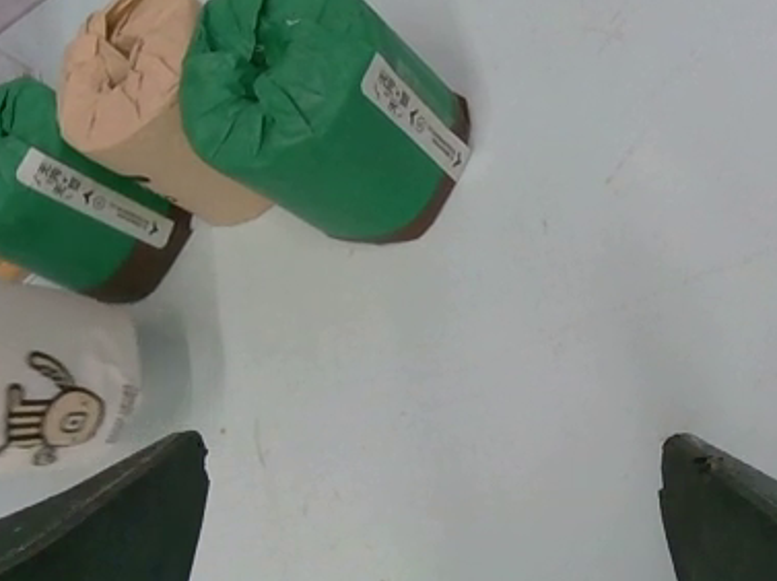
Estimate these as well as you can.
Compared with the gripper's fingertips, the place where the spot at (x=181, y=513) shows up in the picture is lower.
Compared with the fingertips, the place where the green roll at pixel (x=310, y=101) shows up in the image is higher.
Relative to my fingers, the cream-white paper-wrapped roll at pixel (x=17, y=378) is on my left.
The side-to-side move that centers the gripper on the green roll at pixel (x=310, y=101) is 5.4 cm to the left.
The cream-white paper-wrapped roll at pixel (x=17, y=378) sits 37.7 cm from the camera.
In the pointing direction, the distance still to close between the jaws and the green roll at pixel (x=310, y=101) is 23.3 cm.
